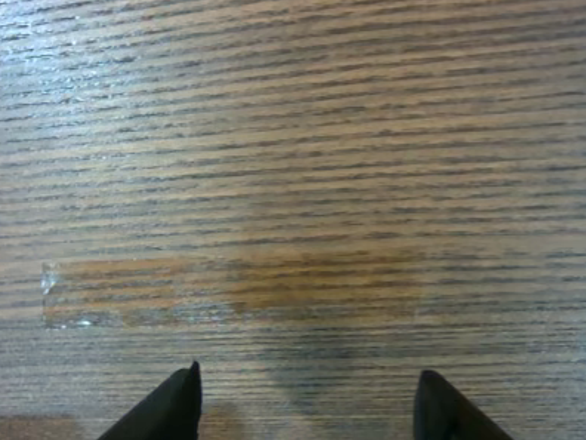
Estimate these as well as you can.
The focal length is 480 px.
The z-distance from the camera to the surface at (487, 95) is 93 mm.
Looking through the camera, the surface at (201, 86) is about 99 mm away.
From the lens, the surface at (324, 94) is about 97 mm away.
